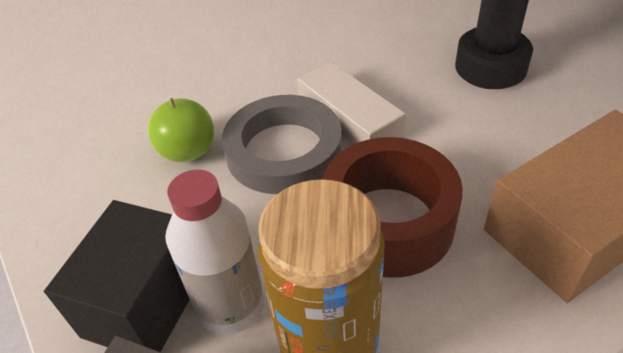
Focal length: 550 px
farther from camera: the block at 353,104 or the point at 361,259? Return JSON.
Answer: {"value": "block at 353,104"}
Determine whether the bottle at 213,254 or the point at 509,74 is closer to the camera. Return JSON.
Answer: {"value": "bottle at 213,254"}
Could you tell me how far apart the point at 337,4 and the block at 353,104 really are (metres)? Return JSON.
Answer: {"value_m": 0.241}
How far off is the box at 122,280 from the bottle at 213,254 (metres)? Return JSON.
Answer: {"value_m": 0.073}
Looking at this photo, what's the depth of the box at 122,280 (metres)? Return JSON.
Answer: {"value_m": 0.362}
